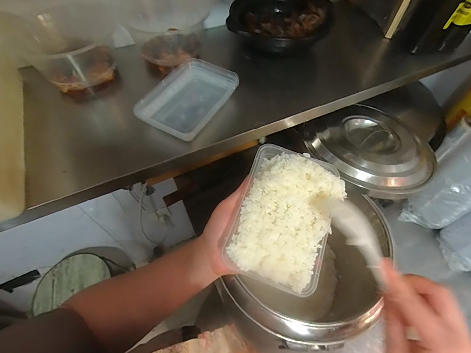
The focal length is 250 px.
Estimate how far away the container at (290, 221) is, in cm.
30.0
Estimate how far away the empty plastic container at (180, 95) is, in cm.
43.8
